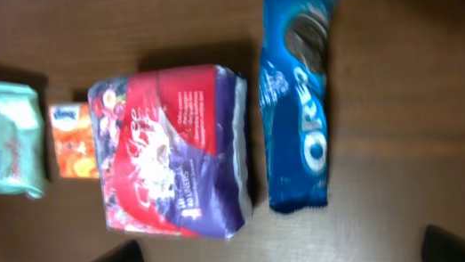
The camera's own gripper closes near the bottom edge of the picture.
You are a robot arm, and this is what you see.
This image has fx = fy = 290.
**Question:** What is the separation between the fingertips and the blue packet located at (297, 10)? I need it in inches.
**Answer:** 6.7 inches

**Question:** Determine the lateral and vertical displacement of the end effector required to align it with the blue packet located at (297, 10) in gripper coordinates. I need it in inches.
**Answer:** right 0.6 inches and up 3.0 inches

